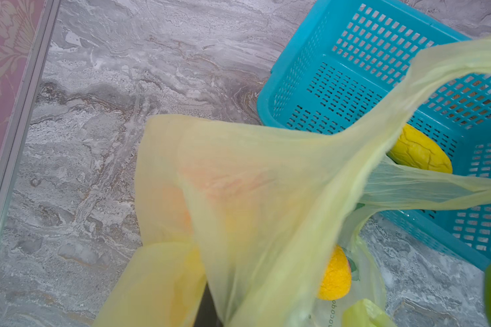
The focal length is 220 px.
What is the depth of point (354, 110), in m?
0.377
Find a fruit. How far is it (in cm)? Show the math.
Pixel: (337, 278)
Edges: (330, 299), (345, 257)
Span in pixels = √((345 - 330)² + (299 - 257)²) = 45 px
True span ≈ 4.7 cm
Distance from the camera = focal length × true span / span in pixels = 220 × 4.7 / 45 = 23.0 cm
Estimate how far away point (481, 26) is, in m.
0.454
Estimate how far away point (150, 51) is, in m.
0.391
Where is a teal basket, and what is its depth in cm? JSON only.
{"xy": [359, 37], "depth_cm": 36.2}
